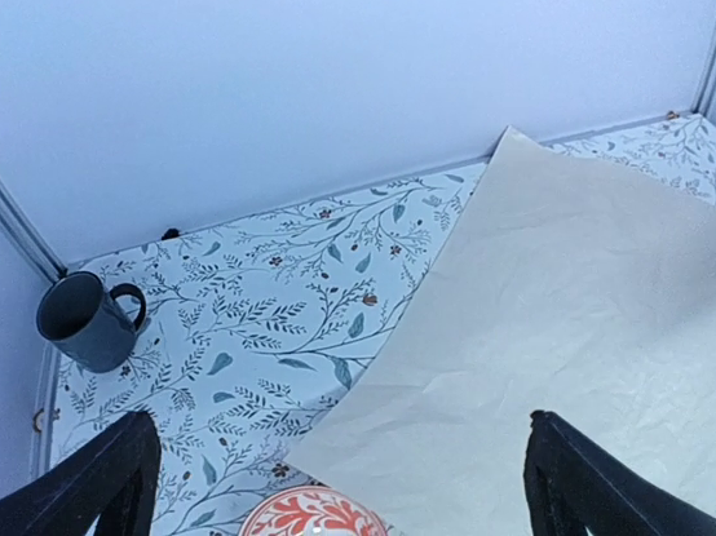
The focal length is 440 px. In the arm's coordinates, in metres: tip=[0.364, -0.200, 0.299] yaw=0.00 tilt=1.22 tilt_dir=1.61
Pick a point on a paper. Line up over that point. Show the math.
Paper: at (588, 293)
Where the gripper would land: (377, 525)
Offset right in the picture ≈ 0.243 m
Offset up in the picture ≈ 0.213 m
Picture right, in the arm's axes = (cos(yaw), sin(yaw)) = (cos(0.00), sin(0.00)) = (1.000, 0.000)
Picture up, in the arm's axes = (-sin(yaw), cos(yaw)) = (0.000, 1.000)
Move = offset right · picture right + offset up · picture up = 0.243 · (1.000, 0.000) + 0.213 · (0.000, 1.000) = (0.243, 0.213) m
Target = tip + move = (0.364, -0.200) + (0.243, 0.213) = (0.607, 0.013) m
Length of the move = √(0.243² + 0.213²) = 0.323 m
Lined up already (within 0.02 m)? 0.323 ≥ 0.02, so no
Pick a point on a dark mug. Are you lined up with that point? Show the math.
Dark mug: at (100, 341)
Where the gripper would land: (377, 525)
Offset right in the picture ≈ -0.279 m
Offset up in the picture ≈ 0.163 m
Picture right, in the arm's axes = (cos(yaw), sin(yaw)) = (cos(0.00), sin(0.00)) = (1.000, 0.000)
Picture up, in the arm's axes = (-sin(yaw), cos(yaw)) = (0.000, 1.000)
Move = offset right · picture right + offset up · picture up = -0.279 · (1.000, 0.000) + 0.163 · (0.000, 1.000) = (-0.279, 0.163) m
Target = tip + move = (0.364, -0.200) + (-0.279, 0.163) = (0.085, -0.037) m
Length of the move = √((-0.279)² + 0.163²) = 0.323 m
Lined up (within 0.02 m)? 0.323 ≥ 0.02, so no
